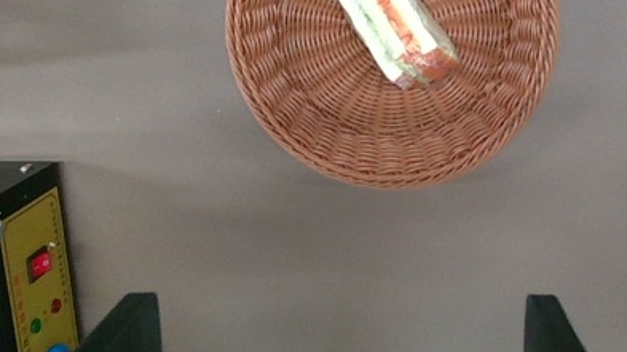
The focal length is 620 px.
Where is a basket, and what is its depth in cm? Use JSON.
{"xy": [278, 56], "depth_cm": 59.5}
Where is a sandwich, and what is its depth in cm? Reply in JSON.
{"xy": [390, 16], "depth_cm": 49.2}
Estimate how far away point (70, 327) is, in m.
0.652
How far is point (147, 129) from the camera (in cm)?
62.8
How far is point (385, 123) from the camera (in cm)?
60.9
